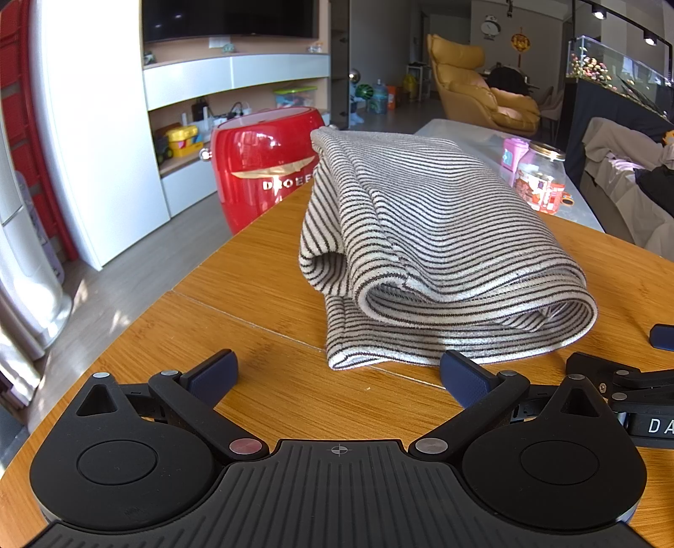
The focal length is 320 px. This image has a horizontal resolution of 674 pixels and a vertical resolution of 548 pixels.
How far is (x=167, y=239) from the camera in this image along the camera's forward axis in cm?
139.3

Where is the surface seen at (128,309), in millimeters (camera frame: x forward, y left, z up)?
(1021, 819, -83)

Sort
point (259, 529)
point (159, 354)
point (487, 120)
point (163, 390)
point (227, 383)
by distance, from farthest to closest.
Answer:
point (487, 120) > point (159, 354) > point (227, 383) > point (163, 390) > point (259, 529)

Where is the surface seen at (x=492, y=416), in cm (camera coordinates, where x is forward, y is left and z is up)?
(7.3, -4.1, -3.5)

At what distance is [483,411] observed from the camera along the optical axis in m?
0.076

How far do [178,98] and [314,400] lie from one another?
1763 millimetres

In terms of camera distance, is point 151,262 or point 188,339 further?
point 151,262

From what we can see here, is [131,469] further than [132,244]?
No

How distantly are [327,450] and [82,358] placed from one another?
3.977ft

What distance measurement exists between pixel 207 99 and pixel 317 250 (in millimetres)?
2052

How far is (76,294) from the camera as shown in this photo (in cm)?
107.4

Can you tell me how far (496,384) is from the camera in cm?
9.5

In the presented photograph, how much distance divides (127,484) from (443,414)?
14.1 cm

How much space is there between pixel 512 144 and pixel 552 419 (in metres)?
0.962

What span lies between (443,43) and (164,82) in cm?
209.2

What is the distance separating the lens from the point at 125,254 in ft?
4.262

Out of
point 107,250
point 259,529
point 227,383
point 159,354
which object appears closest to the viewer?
point 259,529

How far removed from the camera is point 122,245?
1.279 metres

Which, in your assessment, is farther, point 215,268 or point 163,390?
point 215,268

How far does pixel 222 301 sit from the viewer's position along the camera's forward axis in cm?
20.8

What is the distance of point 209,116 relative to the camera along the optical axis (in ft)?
5.335

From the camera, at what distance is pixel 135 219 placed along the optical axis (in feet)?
4.239

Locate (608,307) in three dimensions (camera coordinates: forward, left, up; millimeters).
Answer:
(198, -234, -17)
